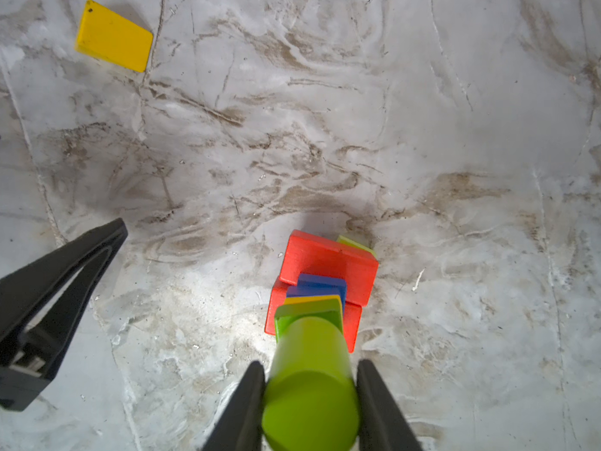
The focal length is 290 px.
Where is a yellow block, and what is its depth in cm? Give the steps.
Location: (113, 38)
Opposite edges: (107, 60), (122, 16)
Span in the image = √((122 − 107)² + (60 − 16)²) = 46 px
True span ≈ 3.2 cm
Distance = focal length × true span ÷ span in the image = 290 × 3.2 ÷ 46 = 20.2 cm
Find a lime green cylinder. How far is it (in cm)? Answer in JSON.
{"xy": [310, 398], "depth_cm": 8.4}
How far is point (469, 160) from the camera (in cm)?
22.2
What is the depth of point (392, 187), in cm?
22.5
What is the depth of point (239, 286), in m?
0.23
